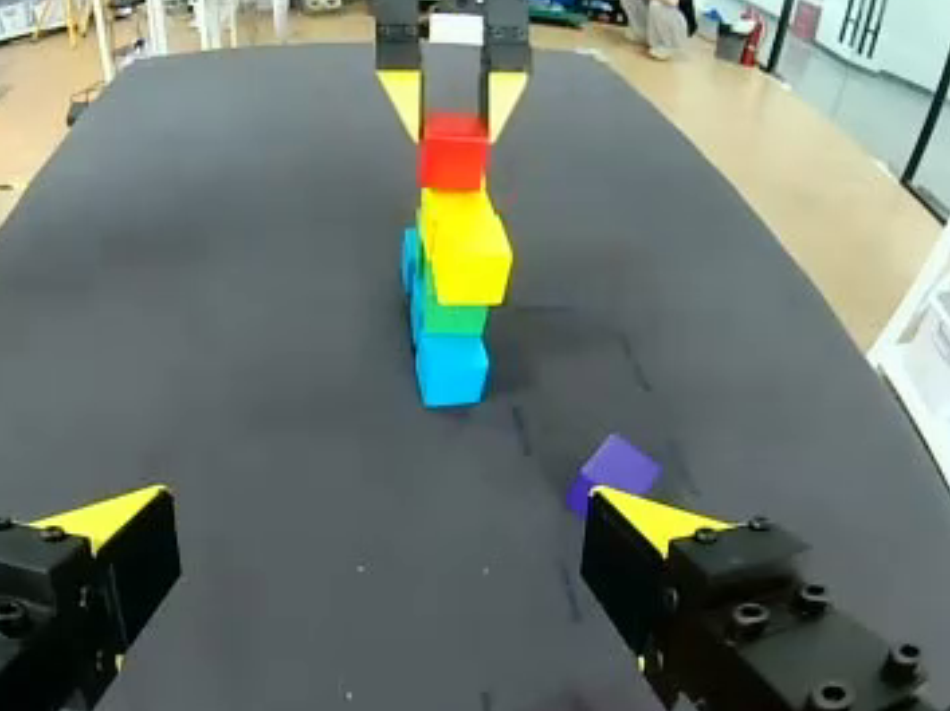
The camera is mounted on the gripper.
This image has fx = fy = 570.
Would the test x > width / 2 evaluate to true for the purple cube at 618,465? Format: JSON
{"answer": "yes"}
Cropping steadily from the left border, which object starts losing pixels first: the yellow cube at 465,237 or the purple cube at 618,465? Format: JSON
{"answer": "the yellow cube"}
